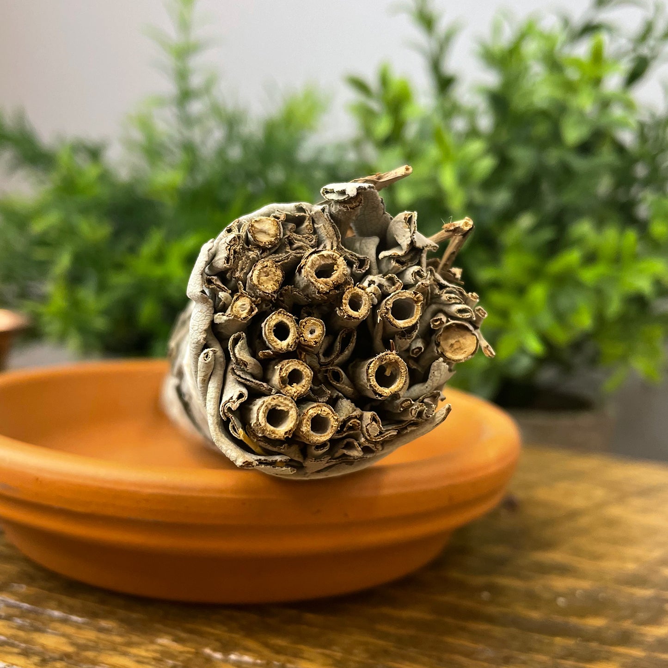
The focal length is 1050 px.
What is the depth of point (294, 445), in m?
0.136
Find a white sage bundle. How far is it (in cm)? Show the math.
Pixel: (321, 334)
Edges: (181, 425), (470, 230)
Apparent span = √((470 − 181)² + (425 − 230)²) = 349 px
Real span ≈ 4.6 cm
Depth = focal length × real span ÷ apparent span = 1050 × 4.6 ÷ 349 = 13.8 cm
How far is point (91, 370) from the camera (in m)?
0.197
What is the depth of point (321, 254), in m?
0.137
